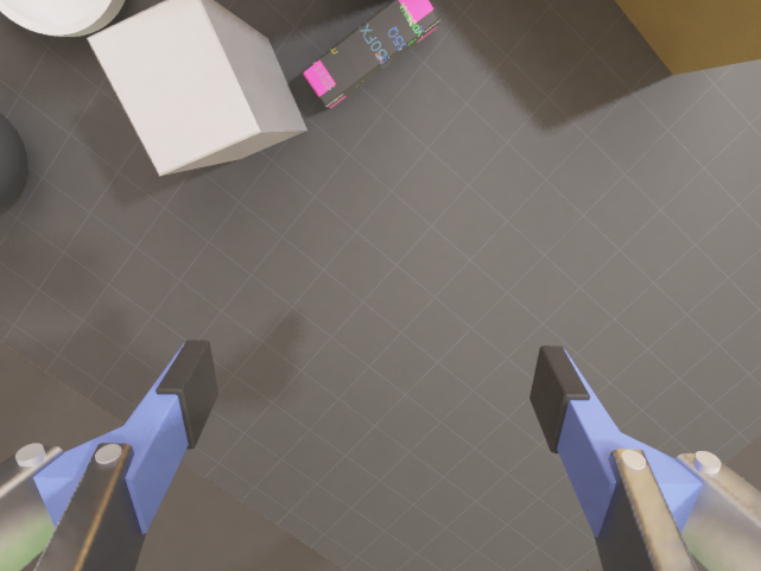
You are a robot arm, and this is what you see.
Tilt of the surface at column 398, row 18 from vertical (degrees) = 90
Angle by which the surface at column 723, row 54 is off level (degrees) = 90
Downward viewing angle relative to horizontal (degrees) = 72
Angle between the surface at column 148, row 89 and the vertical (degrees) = 90
